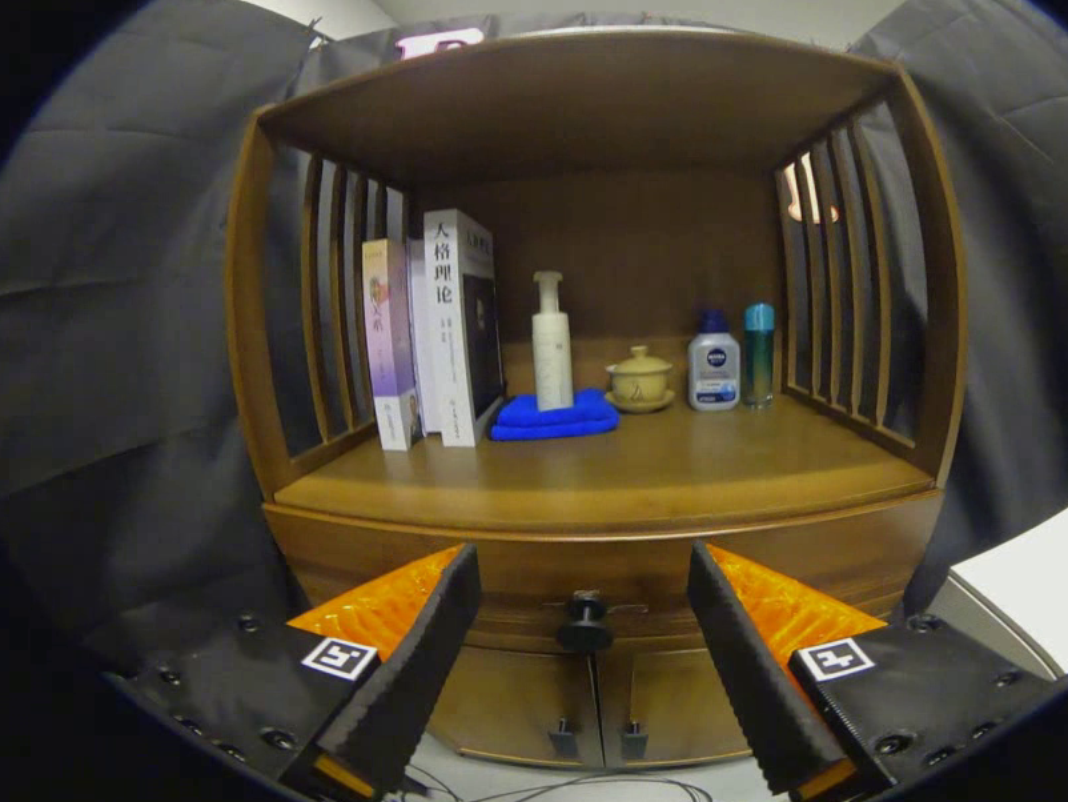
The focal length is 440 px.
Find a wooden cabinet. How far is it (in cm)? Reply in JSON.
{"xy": [598, 509], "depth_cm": 27.8}
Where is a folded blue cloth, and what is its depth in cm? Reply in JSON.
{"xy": [554, 416], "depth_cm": 44.3}
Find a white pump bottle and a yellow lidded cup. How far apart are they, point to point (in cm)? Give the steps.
White pump bottle: pixel (551, 343), depth ≈ 48.7 cm
Yellow lidded cup: pixel (641, 380), depth ≈ 49.8 cm
Offset in the image plane ≈ 11.2 cm
Depth offset = 49.8 − 48.7 = 1.1 cm
Distance = √(offset in the image plane² + depth offset²) = √(11.2² + 1.1²) = 11.3 cm
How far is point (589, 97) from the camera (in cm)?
31.5
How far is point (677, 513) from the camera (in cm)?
26.4
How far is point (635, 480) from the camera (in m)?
0.324
